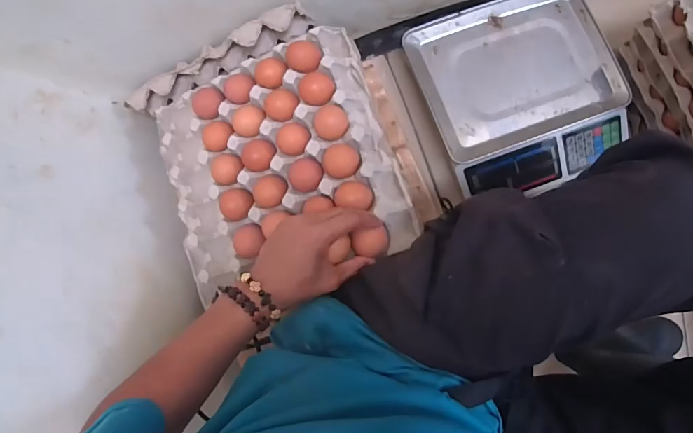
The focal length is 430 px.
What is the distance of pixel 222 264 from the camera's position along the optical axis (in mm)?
544

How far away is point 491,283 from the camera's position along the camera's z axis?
1.048ft

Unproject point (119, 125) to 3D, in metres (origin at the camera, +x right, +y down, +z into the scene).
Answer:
(-0.346, -0.141, 0.584)

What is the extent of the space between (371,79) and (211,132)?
0.749ft

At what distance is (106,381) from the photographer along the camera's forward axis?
1.331ft

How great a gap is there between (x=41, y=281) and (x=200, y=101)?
0.997 ft

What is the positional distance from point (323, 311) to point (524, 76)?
0.489 meters

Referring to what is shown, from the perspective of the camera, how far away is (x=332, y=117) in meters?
0.496

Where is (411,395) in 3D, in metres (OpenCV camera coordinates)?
(0.053, 0.146, 0.327)

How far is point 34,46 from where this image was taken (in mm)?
384

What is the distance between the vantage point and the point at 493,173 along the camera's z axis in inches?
26.62

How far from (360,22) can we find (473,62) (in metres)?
0.192

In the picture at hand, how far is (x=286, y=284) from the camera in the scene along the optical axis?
402 mm

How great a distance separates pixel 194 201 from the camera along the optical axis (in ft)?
1.843

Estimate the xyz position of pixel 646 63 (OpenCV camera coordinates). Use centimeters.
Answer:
(45.4, -24.2, 51.2)

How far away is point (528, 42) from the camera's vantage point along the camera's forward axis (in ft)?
2.028
